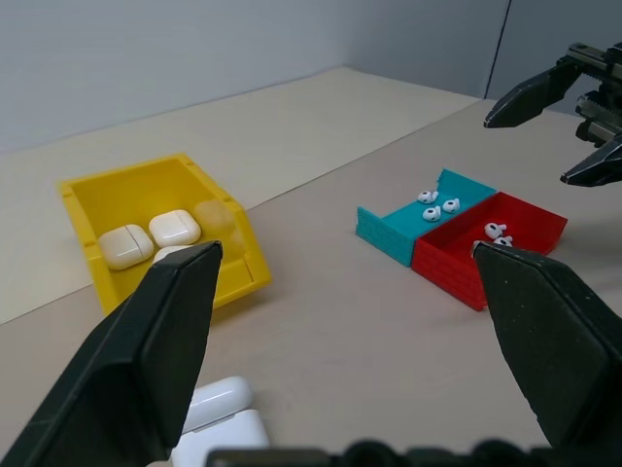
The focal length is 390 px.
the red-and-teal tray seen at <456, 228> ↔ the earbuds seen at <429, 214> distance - 34 mm
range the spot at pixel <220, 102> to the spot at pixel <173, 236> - 470 mm
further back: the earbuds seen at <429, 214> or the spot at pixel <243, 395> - the earbuds seen at <429, 214>
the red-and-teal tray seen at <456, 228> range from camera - 357 mm
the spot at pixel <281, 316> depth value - 281 mm
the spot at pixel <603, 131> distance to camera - 252 mm
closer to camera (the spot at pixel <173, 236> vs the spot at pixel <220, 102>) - the spot at pixel <173, 236>
